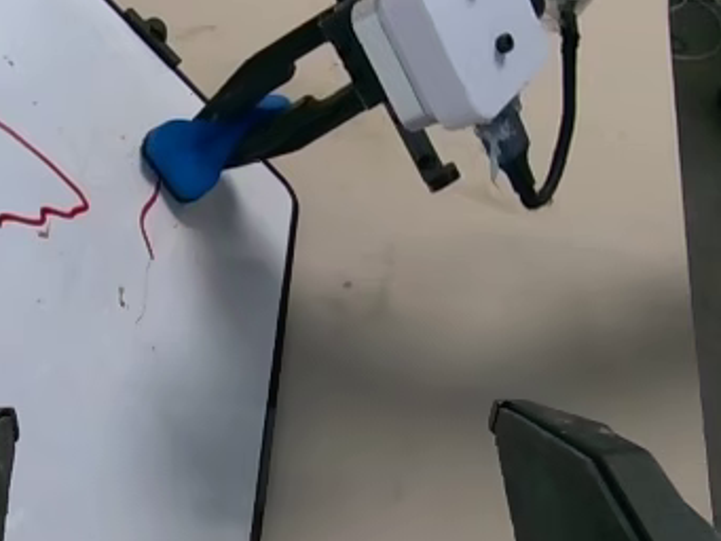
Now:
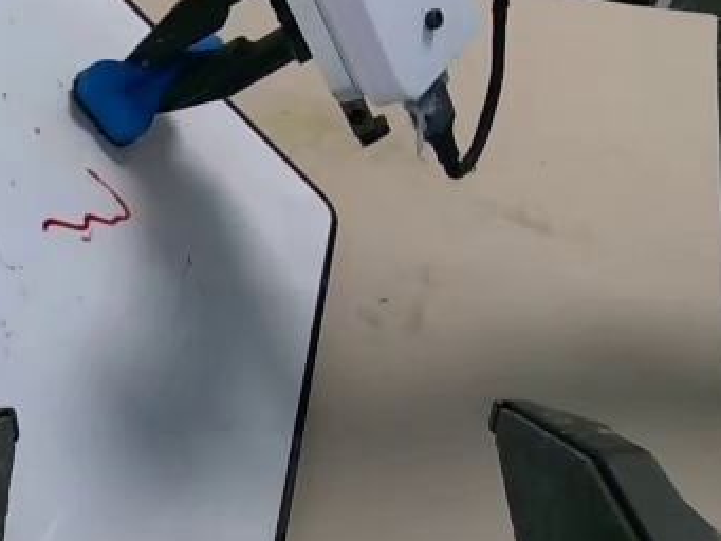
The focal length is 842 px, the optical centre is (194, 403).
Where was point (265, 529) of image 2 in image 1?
[239, 539]
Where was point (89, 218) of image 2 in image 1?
[46, 212]
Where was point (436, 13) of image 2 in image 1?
moved
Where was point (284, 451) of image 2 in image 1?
[254, 455]
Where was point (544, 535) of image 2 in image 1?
on the gripper
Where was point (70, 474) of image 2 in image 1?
[34, 496]
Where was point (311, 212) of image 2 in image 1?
[274, 199]
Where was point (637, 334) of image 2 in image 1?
[606, 321]
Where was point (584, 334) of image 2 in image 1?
[554, 321]
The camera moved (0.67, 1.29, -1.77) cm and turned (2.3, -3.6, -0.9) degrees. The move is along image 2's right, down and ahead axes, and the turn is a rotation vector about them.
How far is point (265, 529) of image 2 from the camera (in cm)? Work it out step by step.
In image 1: (239, 539)
Lens distortion: small
Corrected for the turn = (239, 539) rotated by (-2.3, 3.6, 0.9) degrees = (290, 576)
Disparity in y = 576 - 529 = 47 px
Pixels from centre = 576 - 403 = 173 px
Depth = (focal length * move down - pixels from centre * move ahead) / disparity = (842 * 1.29 - 173 * (-1.77)) / 47 = (1086.18 - (-306.21)) / 47 = 1392.39 / 47 = 29.6 cm
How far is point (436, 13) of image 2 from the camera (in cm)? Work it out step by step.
In image 1: it moved, so can't triangulate
Depth by eye ~ 25.2 cm
